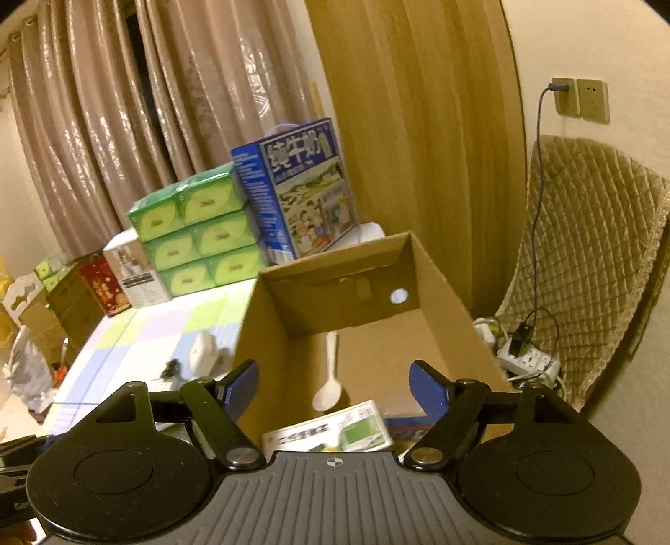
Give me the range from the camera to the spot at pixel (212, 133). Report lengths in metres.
The depth is 1.320 m.
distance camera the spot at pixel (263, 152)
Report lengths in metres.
I'd estimate 0.514 m.
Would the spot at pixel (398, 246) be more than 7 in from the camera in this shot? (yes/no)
Yes.
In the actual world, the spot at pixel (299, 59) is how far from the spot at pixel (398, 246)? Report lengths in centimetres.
Around 132.8 cm.
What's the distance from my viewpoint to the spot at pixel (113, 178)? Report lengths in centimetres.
Approximately 131.4 cm.
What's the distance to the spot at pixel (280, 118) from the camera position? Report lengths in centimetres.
Roughly 128.8 cm.
